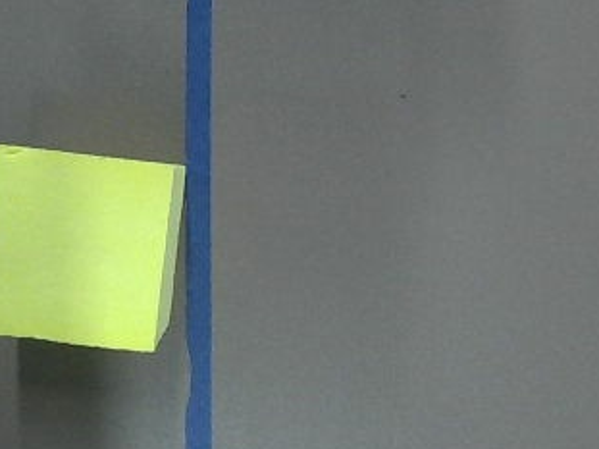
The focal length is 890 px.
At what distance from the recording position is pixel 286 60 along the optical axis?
349 millimetres

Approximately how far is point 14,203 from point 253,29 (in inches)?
4.70

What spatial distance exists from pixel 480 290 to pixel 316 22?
0.125m

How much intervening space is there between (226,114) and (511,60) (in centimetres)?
11.6

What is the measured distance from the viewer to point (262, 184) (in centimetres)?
35.2

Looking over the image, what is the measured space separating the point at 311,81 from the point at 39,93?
0.353 feet

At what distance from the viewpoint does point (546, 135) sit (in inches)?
14.07

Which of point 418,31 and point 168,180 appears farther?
point 418,31

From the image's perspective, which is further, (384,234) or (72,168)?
(384,234)

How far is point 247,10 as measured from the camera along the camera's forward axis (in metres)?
0.347

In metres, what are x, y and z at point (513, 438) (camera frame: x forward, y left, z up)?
(0.364, -0.085, -0.085)

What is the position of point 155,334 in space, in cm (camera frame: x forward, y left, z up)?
(29.3, 4.7, -3.6)

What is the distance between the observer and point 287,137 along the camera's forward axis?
351mm

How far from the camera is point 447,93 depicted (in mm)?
354

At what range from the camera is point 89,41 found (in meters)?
0.344

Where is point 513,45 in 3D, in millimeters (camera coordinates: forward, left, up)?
(354, -85, 72)

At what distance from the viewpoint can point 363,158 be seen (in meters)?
0.354

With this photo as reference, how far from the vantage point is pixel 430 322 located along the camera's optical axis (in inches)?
14.15

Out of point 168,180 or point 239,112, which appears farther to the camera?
point 239,112

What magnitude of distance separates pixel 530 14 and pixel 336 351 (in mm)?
155

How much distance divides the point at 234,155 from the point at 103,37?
0.070 meters
